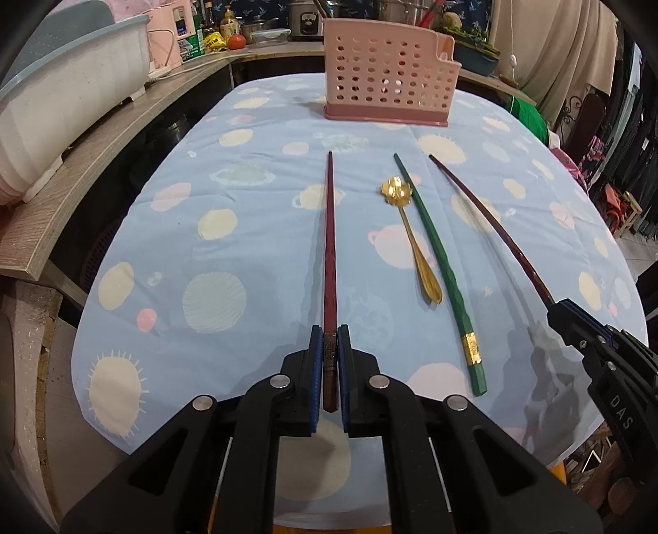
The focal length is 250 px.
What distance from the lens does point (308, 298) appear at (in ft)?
0.522

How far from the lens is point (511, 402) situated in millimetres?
114

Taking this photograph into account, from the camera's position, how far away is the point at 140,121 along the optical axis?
222mm

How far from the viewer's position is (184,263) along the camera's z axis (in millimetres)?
173

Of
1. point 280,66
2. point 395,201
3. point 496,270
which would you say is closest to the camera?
point 496,270

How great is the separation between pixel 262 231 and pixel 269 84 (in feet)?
1.433

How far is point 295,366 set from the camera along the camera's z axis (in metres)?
0.087

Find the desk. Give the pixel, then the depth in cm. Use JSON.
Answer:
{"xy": [246, 230], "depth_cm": 19.0}

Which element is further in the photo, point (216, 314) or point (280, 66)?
point (280, 66)

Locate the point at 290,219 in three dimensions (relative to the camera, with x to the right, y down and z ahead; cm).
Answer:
(-3.1, -3.7, 19.6)

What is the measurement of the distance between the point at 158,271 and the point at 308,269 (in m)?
0.122

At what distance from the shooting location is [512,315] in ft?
0.489

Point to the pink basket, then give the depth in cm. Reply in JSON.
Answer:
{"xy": [388, 78], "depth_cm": 24.9}

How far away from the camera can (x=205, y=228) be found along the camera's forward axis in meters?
0.192

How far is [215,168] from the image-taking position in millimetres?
240

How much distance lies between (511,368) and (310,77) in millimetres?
611

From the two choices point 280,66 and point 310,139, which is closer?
point 310,139

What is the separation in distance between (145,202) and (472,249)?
322 millimetres

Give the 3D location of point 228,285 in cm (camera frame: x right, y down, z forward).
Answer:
(-6.9, 1.3, 16.3)
